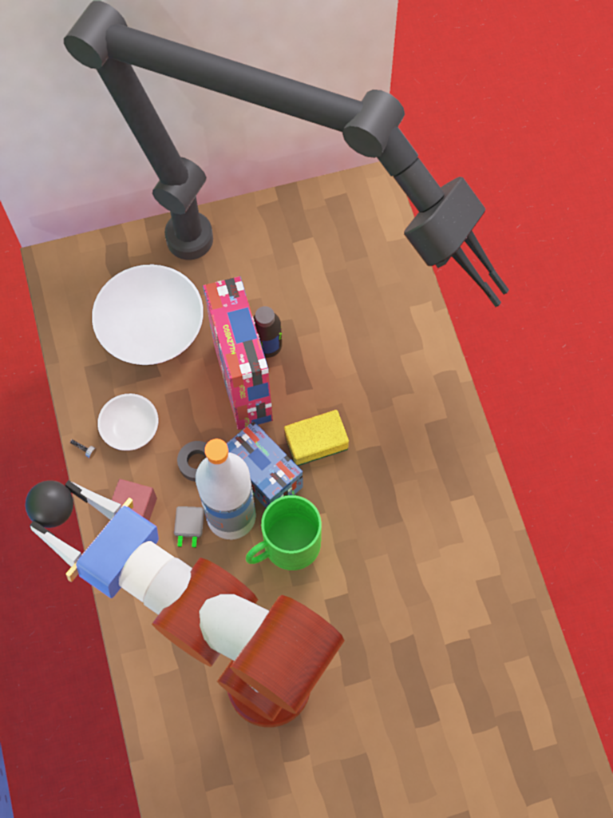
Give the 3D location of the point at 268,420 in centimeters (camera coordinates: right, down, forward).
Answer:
(-6.1, 1.8, 192.4)

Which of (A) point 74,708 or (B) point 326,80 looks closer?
(B) point 326,80

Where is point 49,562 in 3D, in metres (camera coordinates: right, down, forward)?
(-0.537, 0.322, 2.521)

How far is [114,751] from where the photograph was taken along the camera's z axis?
2.378 metres

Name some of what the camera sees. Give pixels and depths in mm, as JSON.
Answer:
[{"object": "charger", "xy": [188, 523], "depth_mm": 1854}, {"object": "box", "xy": [239, 351], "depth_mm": 1749}]

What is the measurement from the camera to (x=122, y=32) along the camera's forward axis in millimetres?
1608

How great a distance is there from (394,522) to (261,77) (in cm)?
69.9

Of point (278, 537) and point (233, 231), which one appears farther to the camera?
point (233, 231)

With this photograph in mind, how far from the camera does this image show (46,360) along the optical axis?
6.474ft

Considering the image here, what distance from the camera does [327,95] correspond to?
1.597 metres

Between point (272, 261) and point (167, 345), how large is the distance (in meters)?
0.233

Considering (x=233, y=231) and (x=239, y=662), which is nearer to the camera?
(x=239, y=662)

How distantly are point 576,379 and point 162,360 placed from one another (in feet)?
3.672

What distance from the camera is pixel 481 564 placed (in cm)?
184.0

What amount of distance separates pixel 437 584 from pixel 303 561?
0.679ft

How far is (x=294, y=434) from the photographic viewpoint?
1.881 m

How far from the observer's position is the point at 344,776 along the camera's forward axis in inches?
67.96

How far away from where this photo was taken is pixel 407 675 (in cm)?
177.9
